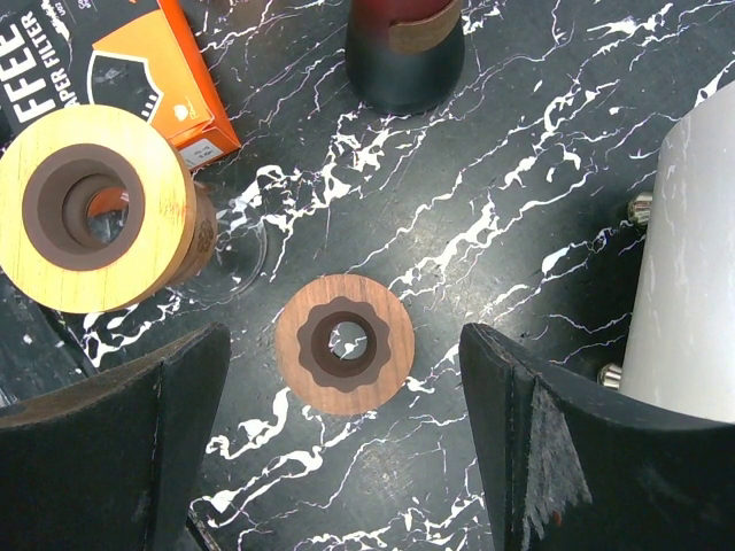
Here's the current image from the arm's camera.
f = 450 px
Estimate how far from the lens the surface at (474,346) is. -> Maybe 13.0 cm.
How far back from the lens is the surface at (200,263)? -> Maybe 25.8 cm.
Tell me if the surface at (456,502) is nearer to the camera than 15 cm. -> nope
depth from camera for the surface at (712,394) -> That's 17.4 cm.
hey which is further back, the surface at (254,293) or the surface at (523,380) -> It would be the surface at (254,293).
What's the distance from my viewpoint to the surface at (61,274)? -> Estimated at 21.0 cm.
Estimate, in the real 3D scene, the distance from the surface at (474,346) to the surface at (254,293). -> 25.3 cm or so.
